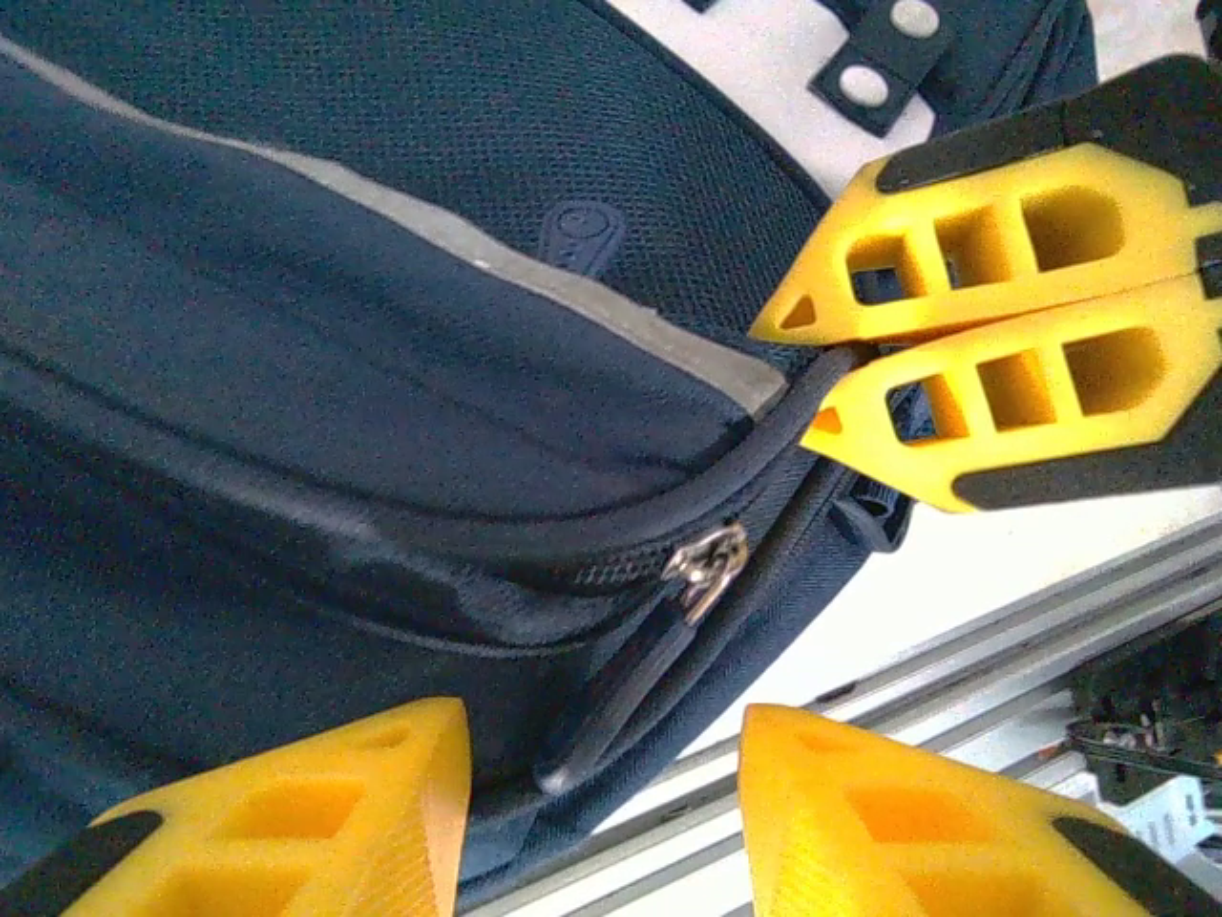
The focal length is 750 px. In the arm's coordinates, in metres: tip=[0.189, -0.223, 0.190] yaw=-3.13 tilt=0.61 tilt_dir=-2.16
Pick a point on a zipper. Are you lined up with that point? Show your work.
Zipper: pixel (697, 574)
Going straight down, the gripper lands at: (572, 712)
Offset right in the picture ≈ 0.015 m
Offset up in the picture ≈ 0.020 m
Picture right, in the arm's axes = (cos(yaw), sin(yaw)) = (cos(-3.13), sin(-3.13)) = (-1.000, -0.012)
Picture up, in the arm's axes = (-sin(yaw), cos(yaw)) = (0.012, -1.000)
Move = offset right × picture right + offset up × picture up = 0.015 × (-1.000, -0.012) + 0.020 × (0.012, -1.000) = (-0.015, -0.020) m
New position = tip + move = (0.189, -0.223) + (-0.015, -0.020) = (0.174, -0.243) m
Length of the move = √((-0.015)² + (-0.020)²) = 0.025 m
Lined up (within 0.02 m)? 0.025 ≥ 0.02, so no
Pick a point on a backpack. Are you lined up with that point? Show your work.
Backpack: pixel (392, 402)
Going straight down, the gripper lands at: (572, 712)
Offset right in the picture ≈ -0.024 m
Offset up in the picture ≈ 0.043 m
Picture right, in the arm's axes = (cos(yaw), sin(yaw)) = (cos(-3.13), sin(-3.13)) = (-1.000, -0.012)
Picture up, in the arm's axes = (-sin(yaw), cos(yaw)) = (0.012, -1.000)
Move = offset right × picture right + offset up × picture up = -0.024 × (-1.000, -0.012) + 0.043 × (0.012, -1.000) = (0.025, -0.043) m
New position = tip + move = (0.189, -0.223) + (0.025, -0.043) = (0.214, -0.266) m
Length of the move = √(0.025² + (-0.043)²) = 0.050 m
Lined up (within 0.02 m)? 0.050 ≥ 0.02, so no
